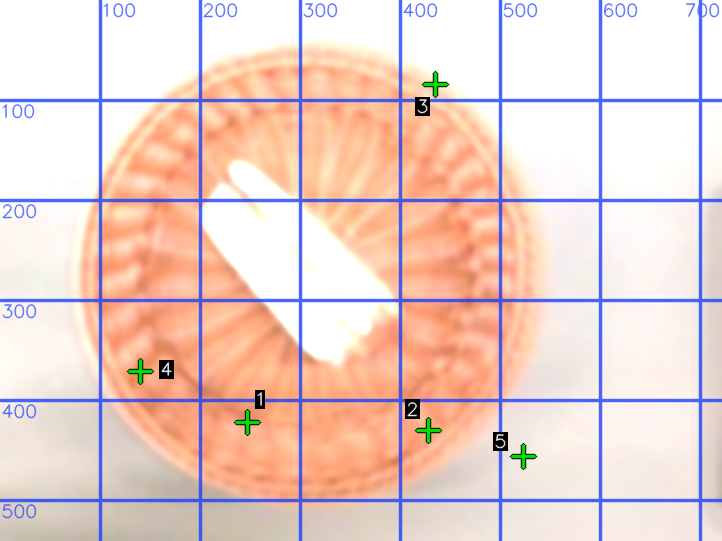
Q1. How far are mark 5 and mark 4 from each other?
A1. ~26.6 cm

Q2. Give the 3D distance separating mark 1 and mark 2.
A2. It's about 11.6 cm.

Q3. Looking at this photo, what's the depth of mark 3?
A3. About 56.1 cm.

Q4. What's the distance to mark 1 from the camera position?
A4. I'd say 60.5 cm.

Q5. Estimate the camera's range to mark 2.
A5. It's 59.3 cm away.

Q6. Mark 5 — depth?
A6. Somewhere near 65.0 cm.

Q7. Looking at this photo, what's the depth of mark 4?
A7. Mark 4 sits about 57.3 cm away.

